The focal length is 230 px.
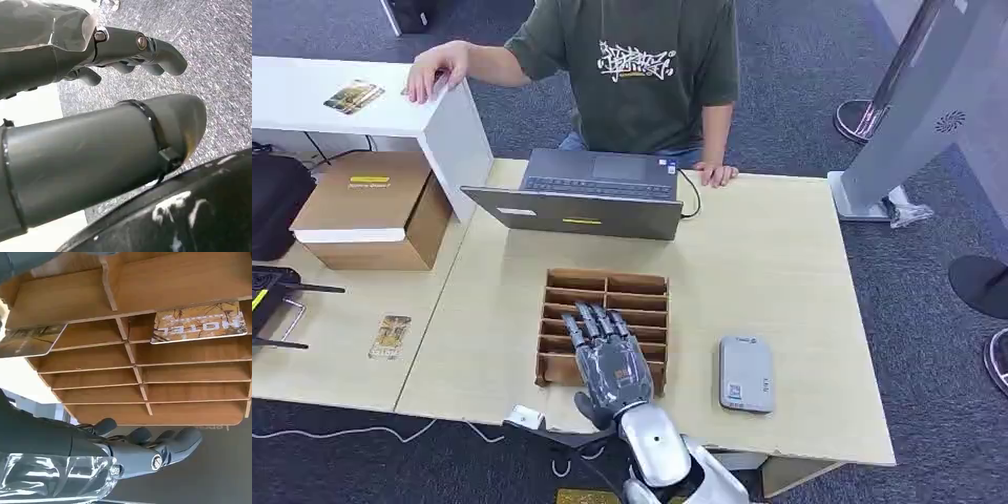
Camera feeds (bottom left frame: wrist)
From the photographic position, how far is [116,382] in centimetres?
22.7

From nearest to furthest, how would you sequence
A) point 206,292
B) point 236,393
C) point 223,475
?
1. point 206,292
2. point 236,393
3. point 223,475

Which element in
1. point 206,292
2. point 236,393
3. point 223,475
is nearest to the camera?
point 206,292

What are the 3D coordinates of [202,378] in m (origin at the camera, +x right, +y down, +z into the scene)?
(0.069, 0.000, 0.199)

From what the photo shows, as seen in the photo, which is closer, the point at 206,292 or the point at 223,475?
the point at 206,292

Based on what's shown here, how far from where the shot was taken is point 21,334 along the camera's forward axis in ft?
0.61

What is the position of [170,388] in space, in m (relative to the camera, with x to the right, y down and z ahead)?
(0.046, 0.011, 0.230)

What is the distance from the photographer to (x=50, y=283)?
200mm

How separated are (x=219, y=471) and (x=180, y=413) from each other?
0.391ft

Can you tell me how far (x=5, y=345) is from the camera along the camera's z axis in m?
0.18

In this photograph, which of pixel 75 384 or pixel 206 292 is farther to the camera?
pixel 75 384

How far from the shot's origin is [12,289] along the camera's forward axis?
0.20 m

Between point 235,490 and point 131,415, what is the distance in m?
0.17

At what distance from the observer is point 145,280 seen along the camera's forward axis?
16.7 centimetres

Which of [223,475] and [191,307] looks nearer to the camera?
[191,307]

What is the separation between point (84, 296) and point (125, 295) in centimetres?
3.6

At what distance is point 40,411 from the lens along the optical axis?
1.52 m

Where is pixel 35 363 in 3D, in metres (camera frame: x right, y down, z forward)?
(-0.088, -0.014, 0.229)

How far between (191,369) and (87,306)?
10.6 centimetres

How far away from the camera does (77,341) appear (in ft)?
0.65

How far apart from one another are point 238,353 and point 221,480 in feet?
0.63

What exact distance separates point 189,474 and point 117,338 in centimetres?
22.1

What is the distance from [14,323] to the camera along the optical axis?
0.638 feet
